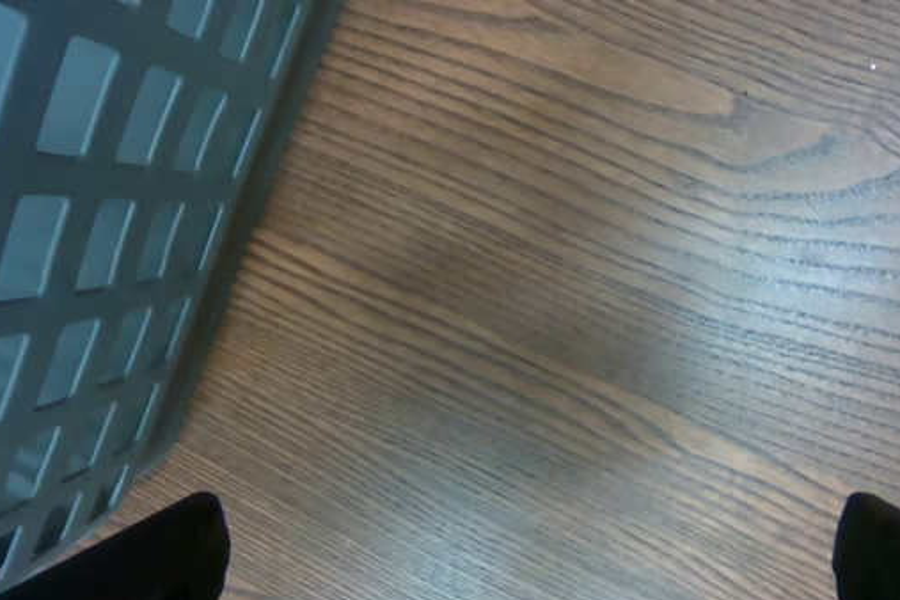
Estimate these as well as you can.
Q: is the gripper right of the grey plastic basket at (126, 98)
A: Yes.
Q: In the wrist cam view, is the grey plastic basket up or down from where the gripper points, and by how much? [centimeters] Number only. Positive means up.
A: 6.0
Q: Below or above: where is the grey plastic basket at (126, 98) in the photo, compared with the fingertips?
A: Above.
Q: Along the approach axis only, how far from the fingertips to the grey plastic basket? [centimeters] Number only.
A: 7.8
